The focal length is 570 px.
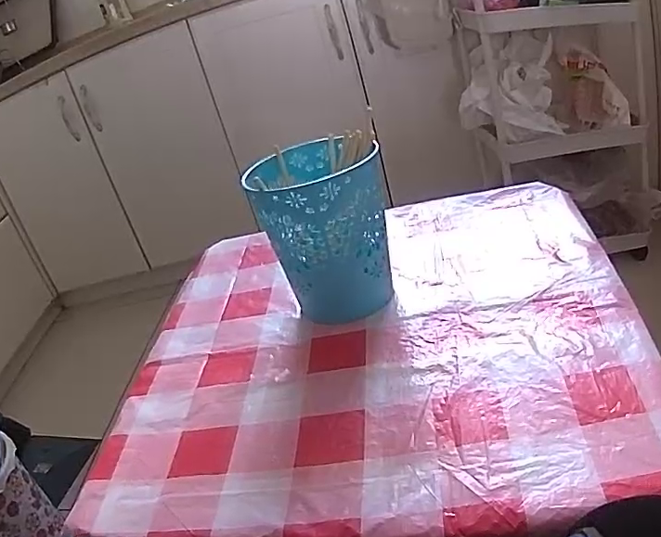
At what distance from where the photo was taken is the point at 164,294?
169.0 centimetres

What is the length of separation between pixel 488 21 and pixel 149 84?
2.824ft

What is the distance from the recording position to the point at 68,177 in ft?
5.09

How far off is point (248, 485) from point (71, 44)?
1862 mm

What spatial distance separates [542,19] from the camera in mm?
990

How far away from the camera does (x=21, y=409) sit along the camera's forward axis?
4.534 feet

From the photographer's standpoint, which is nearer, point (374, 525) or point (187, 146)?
point (374, 525)

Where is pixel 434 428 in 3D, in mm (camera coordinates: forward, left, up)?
(424, -81, -122)

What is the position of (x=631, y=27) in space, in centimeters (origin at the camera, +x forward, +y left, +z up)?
(103.3, -63.2, 55.2)

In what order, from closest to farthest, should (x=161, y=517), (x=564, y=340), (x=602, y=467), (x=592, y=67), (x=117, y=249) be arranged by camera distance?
1. (x=602, y=467)
2. (x=161, y=517)
3. (x=564, y=340)
4. (x=592, y=67)
5. (x=117, y=249)

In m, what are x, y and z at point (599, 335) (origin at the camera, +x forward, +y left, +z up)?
(0.465, -0.238, -0.051)

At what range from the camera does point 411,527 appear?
346 mm

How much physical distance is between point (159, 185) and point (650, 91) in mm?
1326

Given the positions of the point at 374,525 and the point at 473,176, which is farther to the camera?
the point at 473,176

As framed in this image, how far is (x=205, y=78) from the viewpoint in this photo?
1.39 metres

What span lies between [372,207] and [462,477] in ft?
0.88

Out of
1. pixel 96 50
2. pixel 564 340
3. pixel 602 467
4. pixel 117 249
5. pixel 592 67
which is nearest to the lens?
pixel 602 467

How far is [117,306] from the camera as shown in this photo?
170.9 centimetres

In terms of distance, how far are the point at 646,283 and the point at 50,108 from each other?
62.94 inches

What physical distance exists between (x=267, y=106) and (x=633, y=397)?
1.21 metres

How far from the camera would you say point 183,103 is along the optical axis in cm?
142.8

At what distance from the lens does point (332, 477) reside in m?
0.40

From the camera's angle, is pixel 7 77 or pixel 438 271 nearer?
pixel 438 271
